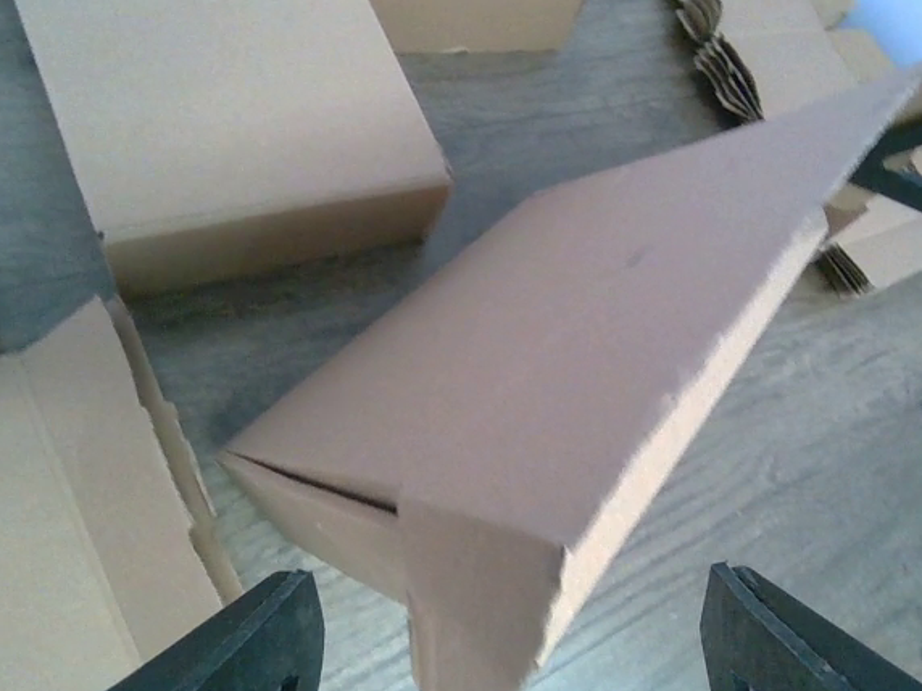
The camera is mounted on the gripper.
- Toward which side of the frame must the box located at [107, 562] be moved to get to the cardboard located at [247, 136]? Say left or right.
= right
- Tell me whether the box located at [107, 562] needs to go down or up in the image to reach the cardboard located at [247, 136].
= up
